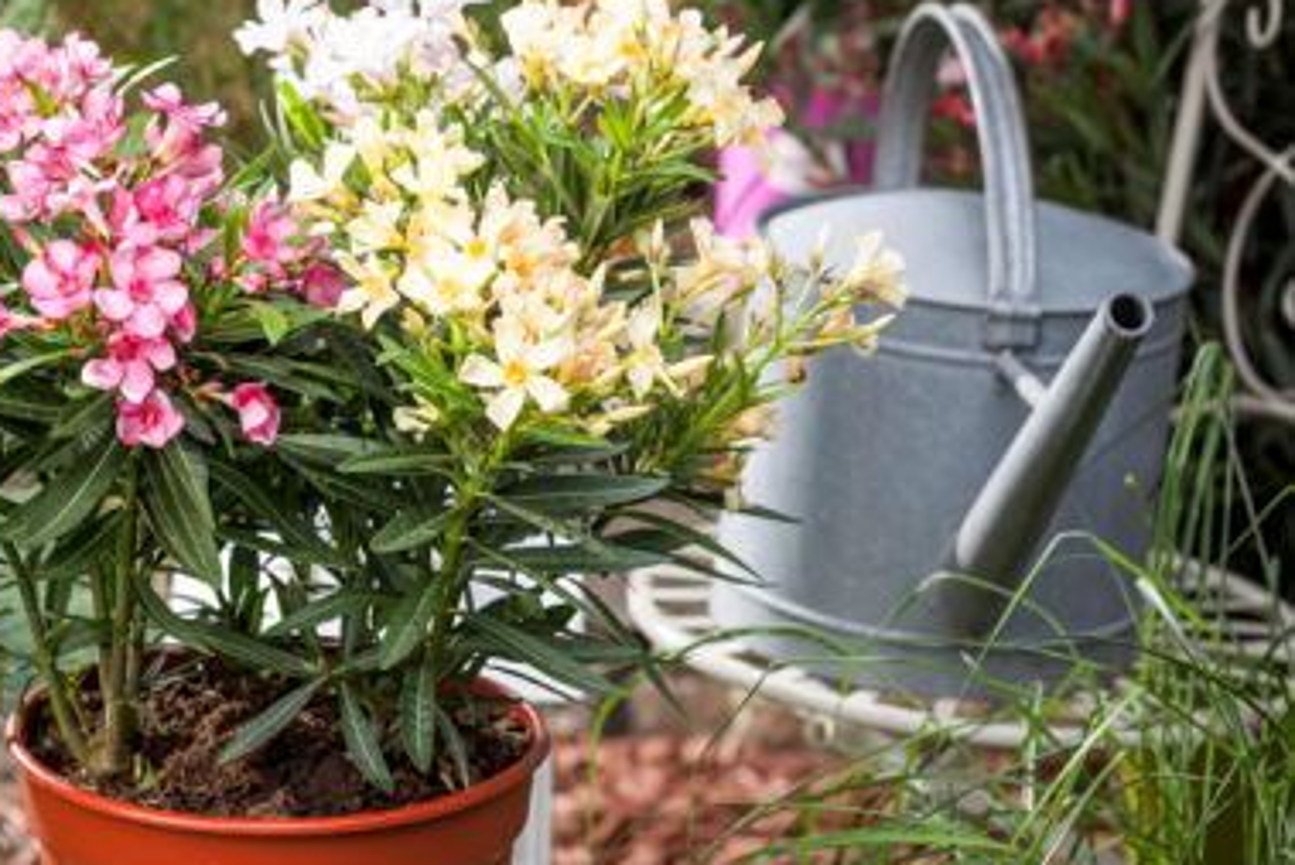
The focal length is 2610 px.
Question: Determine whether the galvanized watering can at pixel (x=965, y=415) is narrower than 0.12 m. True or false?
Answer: false

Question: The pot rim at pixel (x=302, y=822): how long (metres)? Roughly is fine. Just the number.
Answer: 0.3

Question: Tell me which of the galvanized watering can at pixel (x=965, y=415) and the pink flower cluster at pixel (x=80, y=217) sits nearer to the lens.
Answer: pink flower cluster

